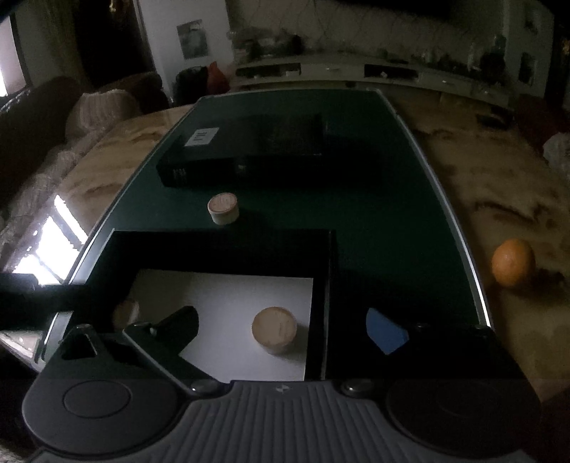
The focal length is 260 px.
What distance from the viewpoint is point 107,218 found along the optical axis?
0.390 metres

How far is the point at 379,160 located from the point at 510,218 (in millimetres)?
255

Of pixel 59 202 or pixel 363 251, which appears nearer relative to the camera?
pixel 363 251

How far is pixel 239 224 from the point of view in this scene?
13.49 inches

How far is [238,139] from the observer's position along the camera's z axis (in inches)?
15.92

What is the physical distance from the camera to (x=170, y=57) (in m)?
1.693

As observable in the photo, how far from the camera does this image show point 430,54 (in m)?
1.327

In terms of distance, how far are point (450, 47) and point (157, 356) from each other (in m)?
2.466

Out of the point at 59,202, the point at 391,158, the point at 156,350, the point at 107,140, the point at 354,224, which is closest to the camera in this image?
the point at 156,350

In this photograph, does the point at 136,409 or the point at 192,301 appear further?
the point at 192,301

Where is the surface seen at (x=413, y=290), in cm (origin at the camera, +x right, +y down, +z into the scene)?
(13.9, 4.8, 25.7)

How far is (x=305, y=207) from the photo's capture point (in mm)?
351

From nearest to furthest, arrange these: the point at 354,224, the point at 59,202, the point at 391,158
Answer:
the point at 354,224, the point at 391,158, the point at 59,202

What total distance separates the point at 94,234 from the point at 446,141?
724 millimetres

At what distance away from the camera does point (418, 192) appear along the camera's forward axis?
0.354 m

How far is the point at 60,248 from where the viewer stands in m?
0.372

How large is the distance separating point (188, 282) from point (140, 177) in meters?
0.303

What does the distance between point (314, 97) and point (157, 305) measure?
629mm

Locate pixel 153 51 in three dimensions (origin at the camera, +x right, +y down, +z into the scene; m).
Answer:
(-1.126, -1.679, 1.645)

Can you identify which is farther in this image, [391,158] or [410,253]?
[391,158]

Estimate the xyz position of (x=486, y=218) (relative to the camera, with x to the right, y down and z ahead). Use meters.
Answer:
(0.318, -0.041, 0.324)

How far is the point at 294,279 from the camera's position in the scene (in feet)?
0.912

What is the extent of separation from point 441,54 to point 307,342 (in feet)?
7.207
